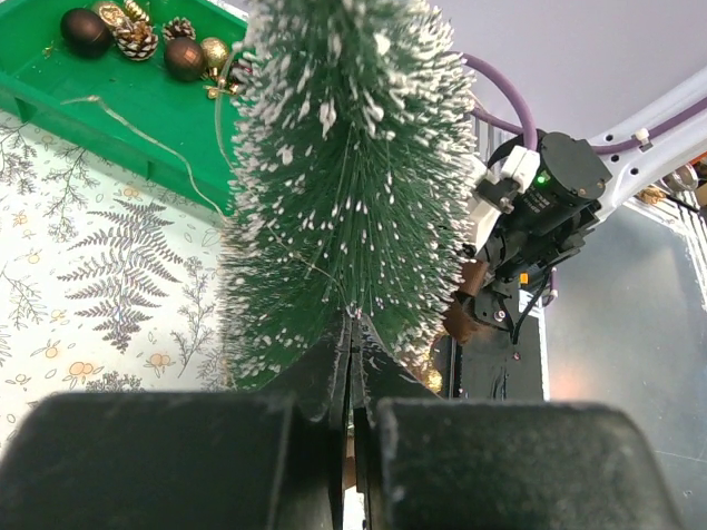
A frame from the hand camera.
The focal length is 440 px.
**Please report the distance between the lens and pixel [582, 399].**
551 millimeters.

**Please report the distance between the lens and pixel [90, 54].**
483 millimeters.

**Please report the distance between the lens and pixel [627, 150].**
351 millimeters.

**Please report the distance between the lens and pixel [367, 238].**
149 millimeters.

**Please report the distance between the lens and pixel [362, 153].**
133 millimeters.

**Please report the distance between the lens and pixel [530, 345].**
552 millimeters.

